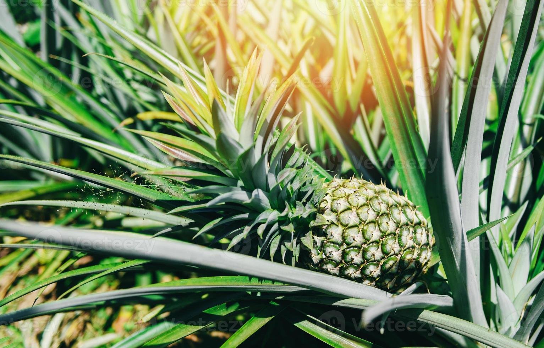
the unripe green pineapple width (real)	10.5 cm.
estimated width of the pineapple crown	14.9 cm.
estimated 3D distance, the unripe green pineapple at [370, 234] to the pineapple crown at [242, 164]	15.5 cm.
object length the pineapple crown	22.4 cm.
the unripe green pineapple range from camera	37.2 cm.
